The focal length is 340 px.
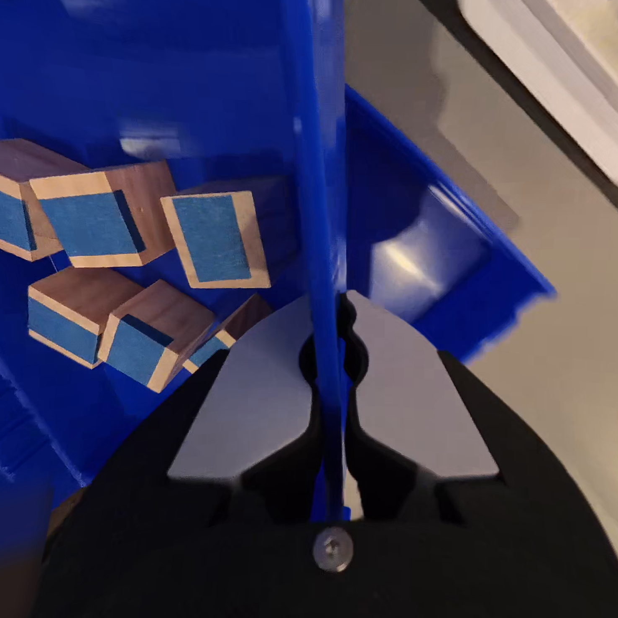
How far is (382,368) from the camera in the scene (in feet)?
0.292

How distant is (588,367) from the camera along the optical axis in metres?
0.341

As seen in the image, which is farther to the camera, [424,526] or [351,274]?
[351,274]

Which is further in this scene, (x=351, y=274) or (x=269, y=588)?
(x=351, y=274)

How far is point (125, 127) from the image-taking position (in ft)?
0.531

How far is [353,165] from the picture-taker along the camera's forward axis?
0.320m

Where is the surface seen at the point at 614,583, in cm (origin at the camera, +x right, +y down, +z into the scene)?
(4.5, 4.1, 4.5)

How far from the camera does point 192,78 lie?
14.5 centimetres

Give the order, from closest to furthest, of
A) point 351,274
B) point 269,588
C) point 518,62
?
1. point 269,588
2. point 518,62
3. point 351,274

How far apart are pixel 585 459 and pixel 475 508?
0.483 metres

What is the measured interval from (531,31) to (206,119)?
10.52 inches

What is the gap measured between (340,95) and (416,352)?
0.265 feet

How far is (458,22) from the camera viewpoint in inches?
10.19

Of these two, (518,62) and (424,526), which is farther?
(518,62)

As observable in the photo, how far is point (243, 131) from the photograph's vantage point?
0.148 meters

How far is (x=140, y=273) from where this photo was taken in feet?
0.645

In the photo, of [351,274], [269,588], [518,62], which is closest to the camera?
[269,588]

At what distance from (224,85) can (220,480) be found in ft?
0.483

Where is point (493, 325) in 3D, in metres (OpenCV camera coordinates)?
(0.149, 0.013, 0.257)

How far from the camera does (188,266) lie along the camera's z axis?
0.142m

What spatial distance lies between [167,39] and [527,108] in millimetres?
277

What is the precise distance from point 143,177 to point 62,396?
16.8 cm

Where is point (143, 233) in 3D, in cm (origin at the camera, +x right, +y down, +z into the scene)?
(-6.8, -3.1, 14.8)
